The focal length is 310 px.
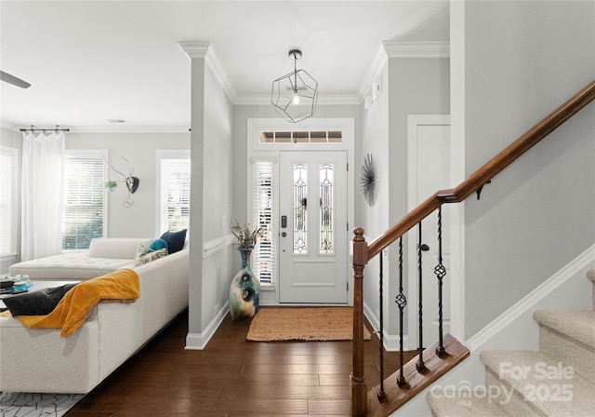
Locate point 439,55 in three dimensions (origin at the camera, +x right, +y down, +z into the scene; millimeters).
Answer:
(1342, -1447, 2891)

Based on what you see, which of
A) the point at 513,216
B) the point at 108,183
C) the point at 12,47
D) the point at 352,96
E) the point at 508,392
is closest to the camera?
the point at 508,392

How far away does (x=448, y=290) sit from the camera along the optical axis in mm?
2801

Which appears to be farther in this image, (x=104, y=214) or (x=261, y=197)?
(x=104, y=214)

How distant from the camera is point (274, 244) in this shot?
13.6ft

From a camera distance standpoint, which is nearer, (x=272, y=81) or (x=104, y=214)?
(x=272, y=81)

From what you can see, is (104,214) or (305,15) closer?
(305,15)

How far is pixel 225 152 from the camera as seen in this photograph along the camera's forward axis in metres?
3.72

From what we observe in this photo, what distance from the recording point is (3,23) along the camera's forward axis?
253 cm

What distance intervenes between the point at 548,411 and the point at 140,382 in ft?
8.17

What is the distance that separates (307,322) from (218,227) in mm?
1474

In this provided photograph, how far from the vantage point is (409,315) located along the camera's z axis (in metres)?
2.82

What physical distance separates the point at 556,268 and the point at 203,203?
2610 millimetres

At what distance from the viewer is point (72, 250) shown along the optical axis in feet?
18.0

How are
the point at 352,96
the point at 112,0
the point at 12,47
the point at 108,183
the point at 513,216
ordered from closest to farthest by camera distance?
the point at 513,216
the point at 112,0
the point at 12,47
the point at 352,96
the point at 108,183

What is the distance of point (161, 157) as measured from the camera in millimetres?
5477

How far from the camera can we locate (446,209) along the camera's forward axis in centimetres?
275

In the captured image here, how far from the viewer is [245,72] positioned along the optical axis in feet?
11.2

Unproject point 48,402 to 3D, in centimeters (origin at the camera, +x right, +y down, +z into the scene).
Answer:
(-168, 131, 206)

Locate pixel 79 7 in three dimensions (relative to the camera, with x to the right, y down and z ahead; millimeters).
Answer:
(-1685, -1549, 2361)

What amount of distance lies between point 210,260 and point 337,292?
1816 millimetres

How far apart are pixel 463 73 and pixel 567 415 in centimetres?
155

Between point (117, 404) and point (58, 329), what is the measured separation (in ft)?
2.09
